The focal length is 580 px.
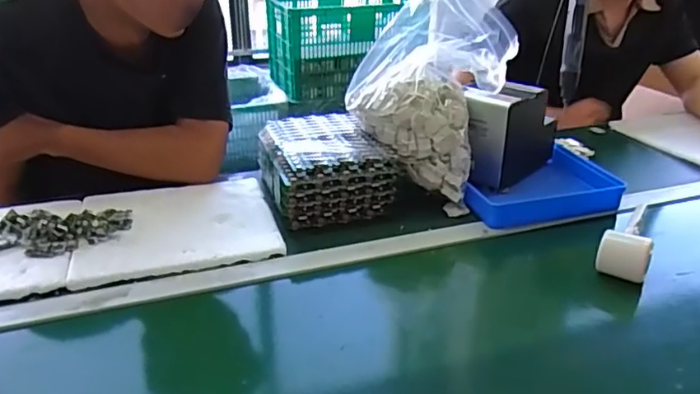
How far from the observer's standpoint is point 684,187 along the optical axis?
3.379 feet

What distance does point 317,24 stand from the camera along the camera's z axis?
2.58 m

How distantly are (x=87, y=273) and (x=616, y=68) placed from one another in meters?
1.22

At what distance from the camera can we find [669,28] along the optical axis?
1.31 meters

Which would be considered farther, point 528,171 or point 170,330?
point 170,330

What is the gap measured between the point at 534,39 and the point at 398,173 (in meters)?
0.49

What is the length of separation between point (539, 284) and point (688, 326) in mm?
448

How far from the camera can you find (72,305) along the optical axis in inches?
26.77

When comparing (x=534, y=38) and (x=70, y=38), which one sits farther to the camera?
(x=534, y=38)

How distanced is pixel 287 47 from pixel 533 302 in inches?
71.69

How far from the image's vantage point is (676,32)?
130.7cm

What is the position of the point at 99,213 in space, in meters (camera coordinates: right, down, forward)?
(-0.364, 0.025, 0.847)

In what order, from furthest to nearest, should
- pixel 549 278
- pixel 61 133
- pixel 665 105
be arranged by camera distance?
pixel 665 105
pixel 549 278
pixel 61 133

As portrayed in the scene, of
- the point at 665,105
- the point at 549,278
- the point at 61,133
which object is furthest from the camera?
the point at 665,105

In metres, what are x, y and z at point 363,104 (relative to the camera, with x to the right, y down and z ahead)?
(0.021, -0.144, 0.908)

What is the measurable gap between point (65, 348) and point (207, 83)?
56.4 centimetres

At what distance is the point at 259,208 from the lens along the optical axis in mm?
895

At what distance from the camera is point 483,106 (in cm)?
90.6

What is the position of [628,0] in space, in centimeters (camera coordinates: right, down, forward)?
(59.3, -41.8, 123.9)

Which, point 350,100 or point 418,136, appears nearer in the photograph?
point 418,136

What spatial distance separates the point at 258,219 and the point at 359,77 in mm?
291

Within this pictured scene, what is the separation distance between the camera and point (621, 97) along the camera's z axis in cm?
139.2

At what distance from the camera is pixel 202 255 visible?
0.77 meters
